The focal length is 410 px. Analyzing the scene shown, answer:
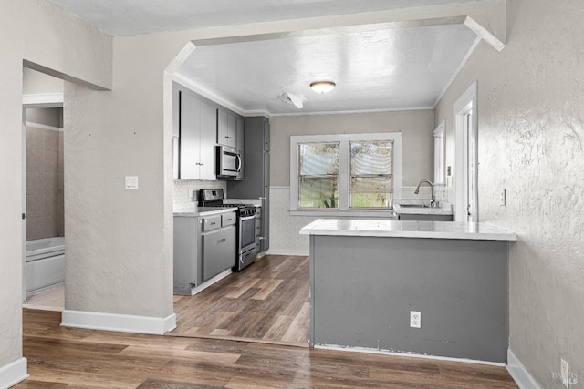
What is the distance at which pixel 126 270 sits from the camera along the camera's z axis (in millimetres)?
3264

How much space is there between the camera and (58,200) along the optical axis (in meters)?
5.55

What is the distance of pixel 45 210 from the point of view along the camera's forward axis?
535cm

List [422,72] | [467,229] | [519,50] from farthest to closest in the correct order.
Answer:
[422,72] > [467,229] > [519,50]

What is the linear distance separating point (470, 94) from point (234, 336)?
2793 mm

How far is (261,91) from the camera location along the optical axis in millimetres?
5277

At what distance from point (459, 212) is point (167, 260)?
2812 millimetres

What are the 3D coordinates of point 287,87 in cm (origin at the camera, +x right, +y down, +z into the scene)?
(-5, -133, 507)

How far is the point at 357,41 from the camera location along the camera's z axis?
3.50m

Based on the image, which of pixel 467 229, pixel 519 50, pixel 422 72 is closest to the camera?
pixel 519 50

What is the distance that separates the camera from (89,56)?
121 inches

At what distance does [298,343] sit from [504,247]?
5.03 ft

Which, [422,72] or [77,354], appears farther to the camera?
[422,72]

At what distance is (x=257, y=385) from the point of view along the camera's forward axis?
2.32 meters

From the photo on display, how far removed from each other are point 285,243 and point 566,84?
5.38 meters

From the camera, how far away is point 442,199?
5.16m

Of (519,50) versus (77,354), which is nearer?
(519,50)

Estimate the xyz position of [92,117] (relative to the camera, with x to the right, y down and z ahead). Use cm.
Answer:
(-163, -63, 332)

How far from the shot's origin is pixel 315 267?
113 inches

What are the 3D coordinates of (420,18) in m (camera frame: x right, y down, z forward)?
(0.85, -1.17, 2.71)

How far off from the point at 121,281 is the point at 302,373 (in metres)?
1.68

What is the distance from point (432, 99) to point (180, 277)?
13.5 feet
